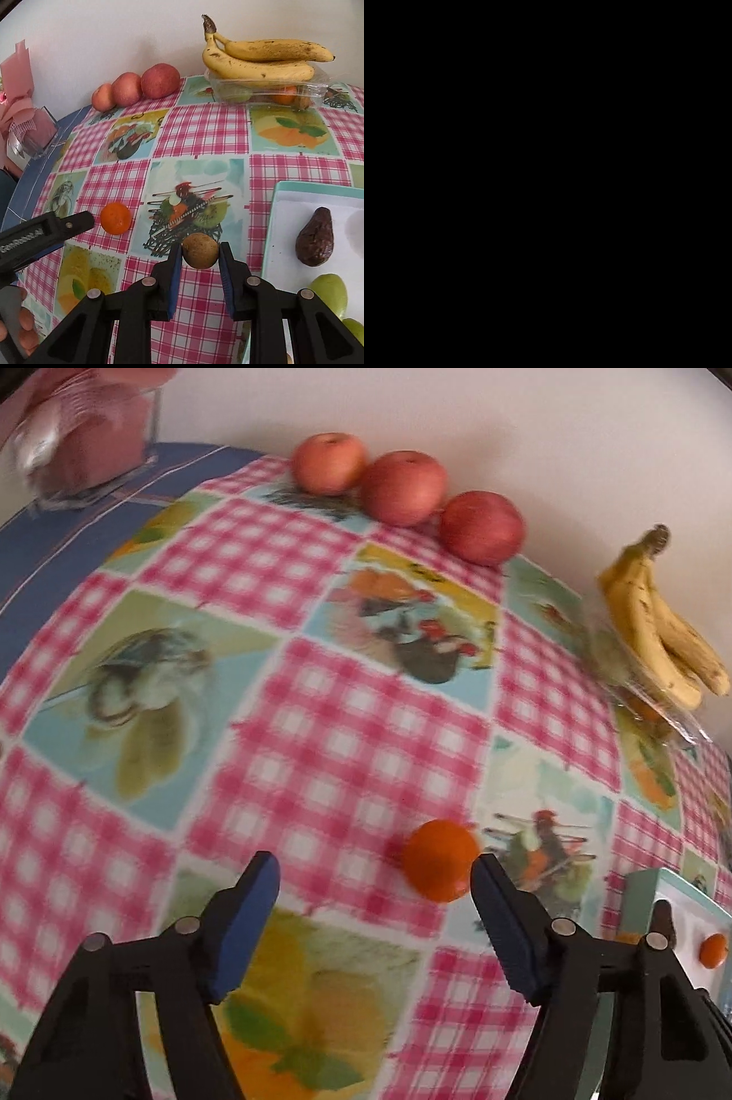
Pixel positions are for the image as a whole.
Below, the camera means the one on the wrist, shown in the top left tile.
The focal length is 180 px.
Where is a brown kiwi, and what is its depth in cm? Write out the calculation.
Location: (200, 258)
Edges: (200, 232), (200, 269)
Apparent size = 269 - 232 = 37 px
Real size ≈ 2.3 cm
Distance from the camera = focal length × real size / apparent size = 180 × 2.3 / 37 = 11.2 cm
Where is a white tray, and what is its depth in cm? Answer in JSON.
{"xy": [286, 186], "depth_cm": 14.2}
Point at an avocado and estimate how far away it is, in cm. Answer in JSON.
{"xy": [315, 241], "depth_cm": 11.2}
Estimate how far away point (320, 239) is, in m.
0.111
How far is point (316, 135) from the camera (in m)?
0.180
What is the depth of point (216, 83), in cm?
19.5
